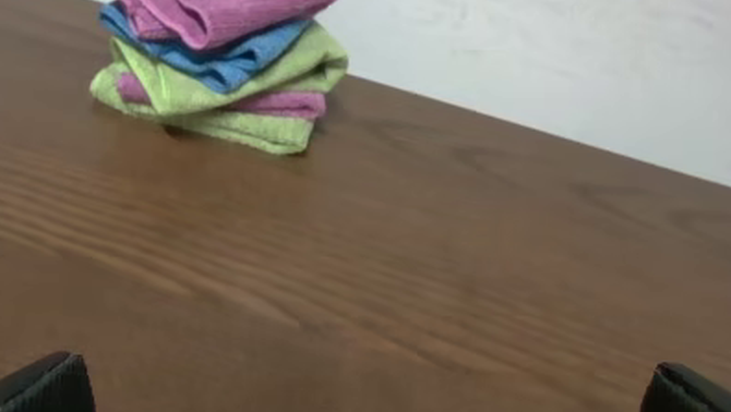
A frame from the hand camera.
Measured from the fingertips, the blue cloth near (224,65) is fourteen inches away.
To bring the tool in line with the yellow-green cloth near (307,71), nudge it left.
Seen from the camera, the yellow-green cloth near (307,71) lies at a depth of eighteen inches.
